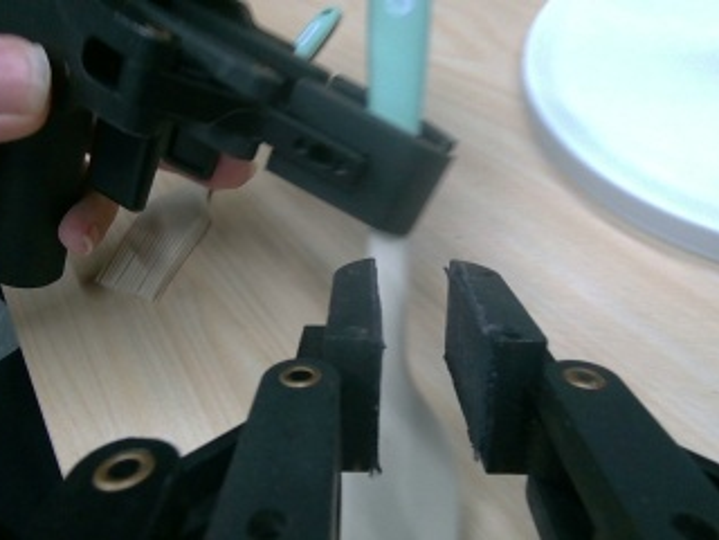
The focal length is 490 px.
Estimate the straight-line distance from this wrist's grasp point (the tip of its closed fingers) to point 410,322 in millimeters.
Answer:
51

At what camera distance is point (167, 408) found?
163mm

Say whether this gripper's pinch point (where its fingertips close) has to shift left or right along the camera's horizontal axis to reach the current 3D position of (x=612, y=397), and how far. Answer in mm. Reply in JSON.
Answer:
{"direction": "right", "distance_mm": 21}

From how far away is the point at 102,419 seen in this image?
16.6 cm

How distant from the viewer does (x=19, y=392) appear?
0.262m

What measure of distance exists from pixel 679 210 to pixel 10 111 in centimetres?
17.9

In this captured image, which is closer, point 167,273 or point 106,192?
point 106,192

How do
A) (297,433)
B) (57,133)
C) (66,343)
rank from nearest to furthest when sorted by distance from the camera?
(297,433)
(57,133)
(66,343)

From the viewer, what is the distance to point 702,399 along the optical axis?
130 mm

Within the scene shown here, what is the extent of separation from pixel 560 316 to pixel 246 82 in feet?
0.373

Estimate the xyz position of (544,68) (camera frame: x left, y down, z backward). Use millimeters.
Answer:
(-78, -85, -204)

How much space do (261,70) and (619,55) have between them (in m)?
0.170

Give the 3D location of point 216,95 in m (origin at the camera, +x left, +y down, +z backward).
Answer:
(0.029, -0.036, -0.101)

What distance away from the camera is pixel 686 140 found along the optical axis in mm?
168

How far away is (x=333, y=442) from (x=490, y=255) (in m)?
0.125

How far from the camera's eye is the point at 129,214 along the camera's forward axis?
8.82 inches

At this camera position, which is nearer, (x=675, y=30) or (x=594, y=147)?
(x=594, y=147)

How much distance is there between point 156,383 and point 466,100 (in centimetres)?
17.4

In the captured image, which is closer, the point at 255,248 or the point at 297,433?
the point at 297,433

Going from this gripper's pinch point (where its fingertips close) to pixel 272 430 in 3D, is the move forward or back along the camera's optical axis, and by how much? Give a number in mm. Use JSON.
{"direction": "back", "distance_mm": 51}

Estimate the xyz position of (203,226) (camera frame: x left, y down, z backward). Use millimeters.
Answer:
(66, -18, -207)

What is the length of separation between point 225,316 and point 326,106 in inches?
3.91

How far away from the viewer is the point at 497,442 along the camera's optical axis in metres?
0.070

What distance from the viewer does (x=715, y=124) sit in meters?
0.170

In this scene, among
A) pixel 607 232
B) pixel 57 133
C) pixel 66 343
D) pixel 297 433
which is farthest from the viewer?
pixel 66 343

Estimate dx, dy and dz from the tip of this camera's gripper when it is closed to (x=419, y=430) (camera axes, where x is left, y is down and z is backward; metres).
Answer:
(-0.006, 0.040, -0.029)

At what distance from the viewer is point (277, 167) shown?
11.4 cm
